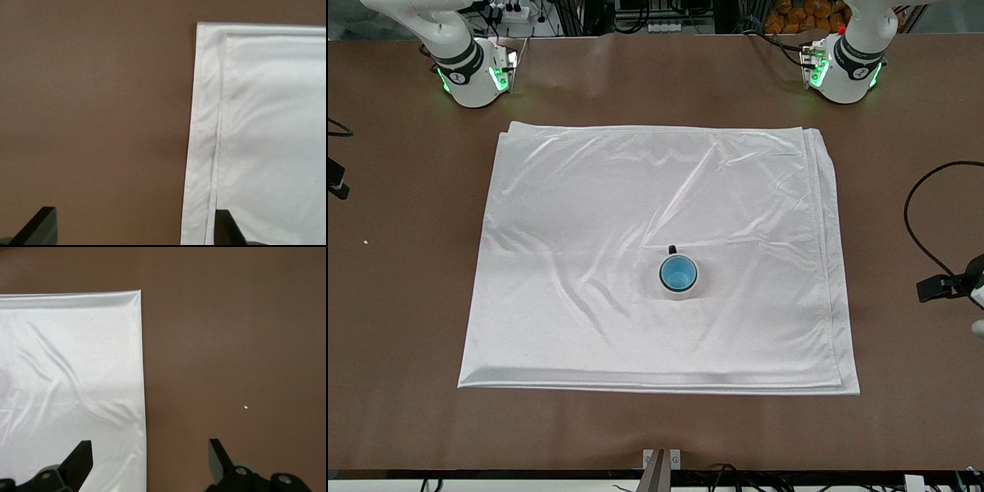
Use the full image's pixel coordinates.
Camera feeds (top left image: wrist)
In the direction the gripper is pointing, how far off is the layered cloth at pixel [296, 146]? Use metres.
0.269 metres
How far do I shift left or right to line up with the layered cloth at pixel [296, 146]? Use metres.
0.241 metres to the right
